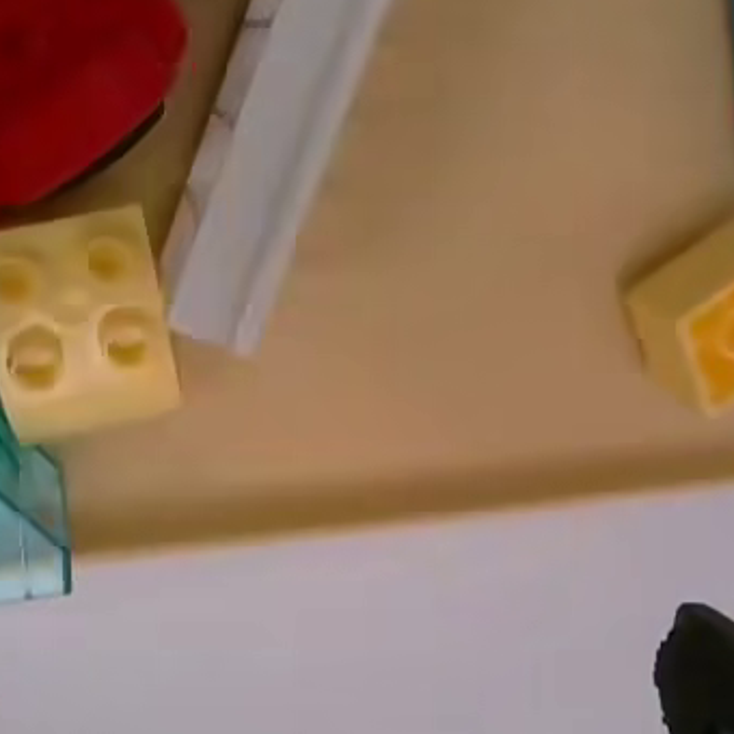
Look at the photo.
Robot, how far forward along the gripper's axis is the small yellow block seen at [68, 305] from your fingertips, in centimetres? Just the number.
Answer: 6.8
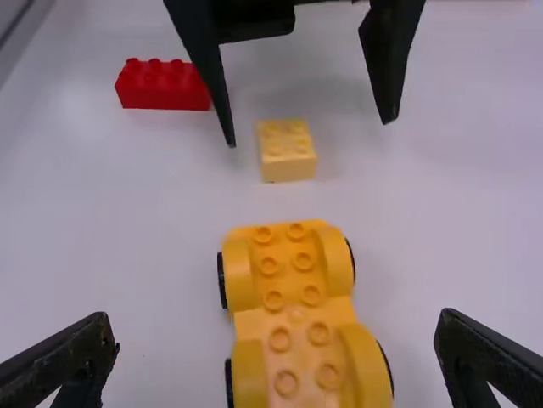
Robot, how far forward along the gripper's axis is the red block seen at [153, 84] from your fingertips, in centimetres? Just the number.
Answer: 17.3
